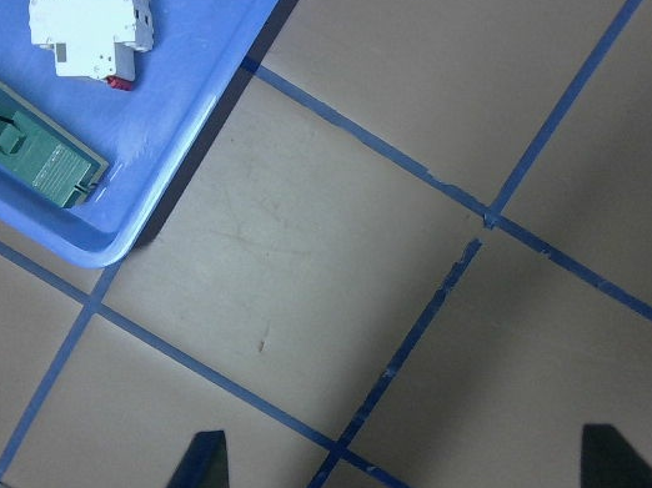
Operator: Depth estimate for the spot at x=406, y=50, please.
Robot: approximately 440 millimetres
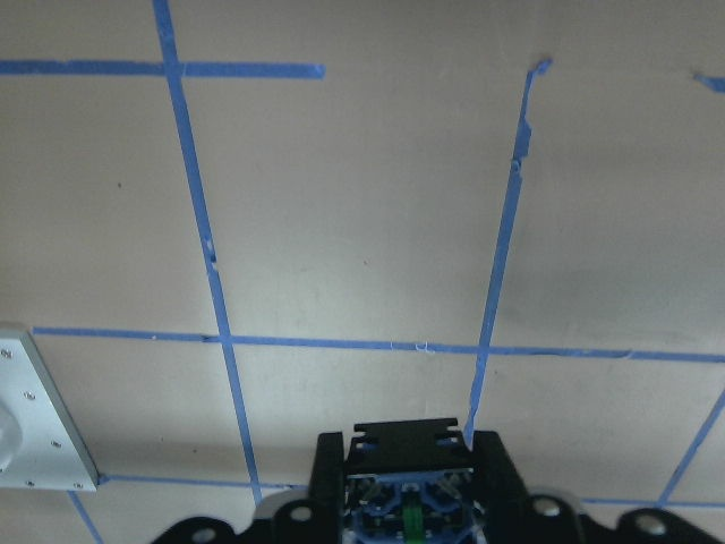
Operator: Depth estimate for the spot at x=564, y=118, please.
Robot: approximately 355 millimetres
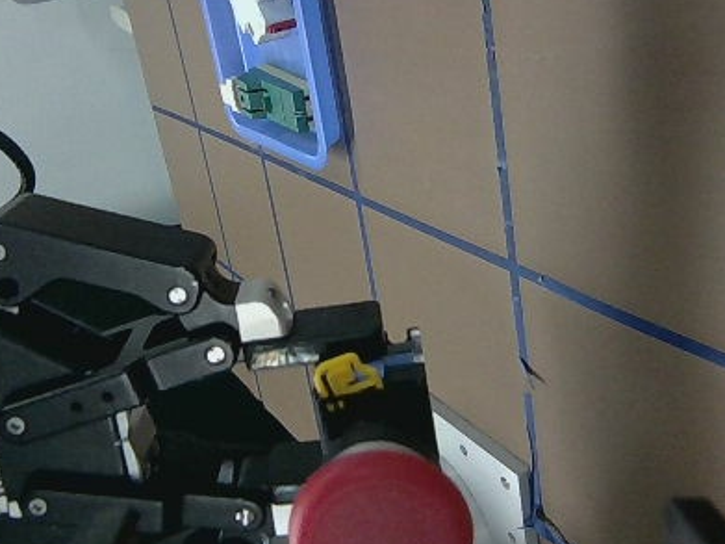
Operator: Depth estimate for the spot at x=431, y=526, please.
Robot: approximately 219 millimetres
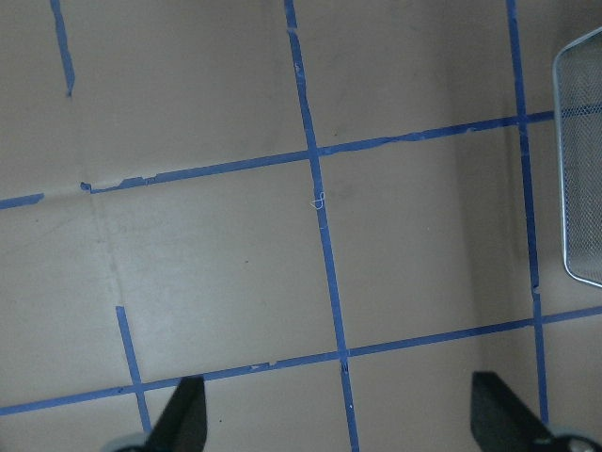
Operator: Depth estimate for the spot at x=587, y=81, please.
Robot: approximately 479 millimetres
